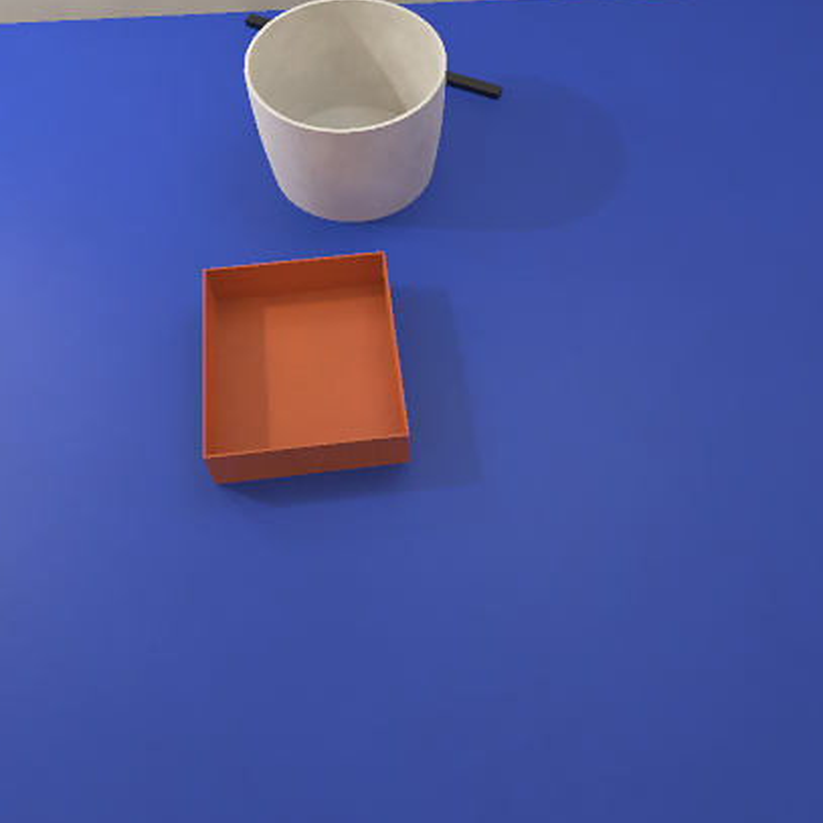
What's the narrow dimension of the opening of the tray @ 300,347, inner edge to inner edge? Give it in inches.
5.4 in

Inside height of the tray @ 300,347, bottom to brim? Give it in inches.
1.6 in

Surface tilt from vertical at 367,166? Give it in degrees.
3°

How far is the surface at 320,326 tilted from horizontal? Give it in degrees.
0°

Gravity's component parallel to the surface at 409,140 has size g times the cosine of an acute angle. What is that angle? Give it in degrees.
2°

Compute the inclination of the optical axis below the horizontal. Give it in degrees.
61°

